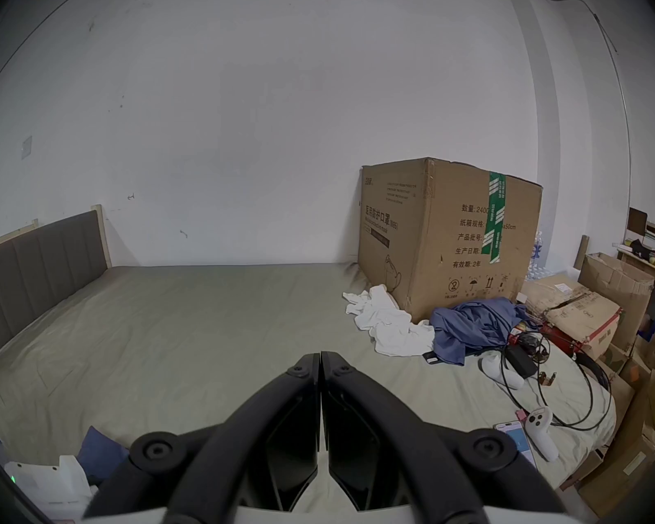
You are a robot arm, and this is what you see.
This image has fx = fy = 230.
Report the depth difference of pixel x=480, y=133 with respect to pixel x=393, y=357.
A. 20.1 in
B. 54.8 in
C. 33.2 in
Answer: A. 20.1 in
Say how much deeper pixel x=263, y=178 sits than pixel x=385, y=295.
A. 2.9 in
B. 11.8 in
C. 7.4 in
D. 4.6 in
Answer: B. 11.8 in
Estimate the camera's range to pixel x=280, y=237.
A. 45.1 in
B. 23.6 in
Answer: A. 45.1 in
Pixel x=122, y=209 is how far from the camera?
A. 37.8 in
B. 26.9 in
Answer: A. 37.8 in
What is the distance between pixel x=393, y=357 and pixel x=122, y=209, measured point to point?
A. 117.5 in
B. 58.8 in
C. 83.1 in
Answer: B. 58.8 in
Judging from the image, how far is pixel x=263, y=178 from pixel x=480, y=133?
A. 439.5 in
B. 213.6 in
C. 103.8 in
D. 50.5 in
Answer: D. 50.5 in
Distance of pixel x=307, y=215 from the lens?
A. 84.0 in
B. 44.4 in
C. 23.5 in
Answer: B. 44.4 in
